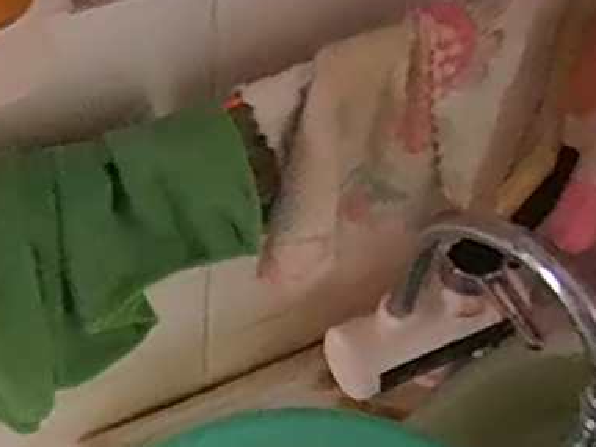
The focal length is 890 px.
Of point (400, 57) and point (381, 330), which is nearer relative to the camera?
point (400, 57)

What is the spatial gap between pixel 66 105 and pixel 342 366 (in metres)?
0.349

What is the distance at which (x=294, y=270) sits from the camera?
0.476m

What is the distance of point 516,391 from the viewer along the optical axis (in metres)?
0.759

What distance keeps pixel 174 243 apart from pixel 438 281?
26.9 cm

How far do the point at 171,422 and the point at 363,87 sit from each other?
1.163 ft

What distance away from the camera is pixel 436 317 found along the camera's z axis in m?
0.660

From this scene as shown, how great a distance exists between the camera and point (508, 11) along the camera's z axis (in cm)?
45.7

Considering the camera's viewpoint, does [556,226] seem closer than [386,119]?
No

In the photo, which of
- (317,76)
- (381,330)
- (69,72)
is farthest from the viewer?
(381,330)

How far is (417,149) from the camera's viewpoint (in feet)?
1.671

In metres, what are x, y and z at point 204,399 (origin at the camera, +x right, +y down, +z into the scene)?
(-0.074, 0.140, 0.700)

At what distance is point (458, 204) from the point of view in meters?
0.540

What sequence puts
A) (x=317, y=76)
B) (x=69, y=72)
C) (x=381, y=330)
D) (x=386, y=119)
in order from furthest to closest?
(x=381, y=330)
(x=386, y=119)
(x=317, y=76)
(x=69, y=72)

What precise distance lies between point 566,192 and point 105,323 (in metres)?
0.365

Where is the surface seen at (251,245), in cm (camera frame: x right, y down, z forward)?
(-2.3, 1.1, 44.4)

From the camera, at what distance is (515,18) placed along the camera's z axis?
45.9cm

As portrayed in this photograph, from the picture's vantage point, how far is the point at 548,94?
62.3 cm

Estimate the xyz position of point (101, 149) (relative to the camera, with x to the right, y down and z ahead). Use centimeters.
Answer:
(-8.9, -3.3, 39.8)

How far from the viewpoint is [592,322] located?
0.489 m

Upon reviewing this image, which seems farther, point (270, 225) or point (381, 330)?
point (381, 330)

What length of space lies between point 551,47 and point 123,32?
32.2 centimetres
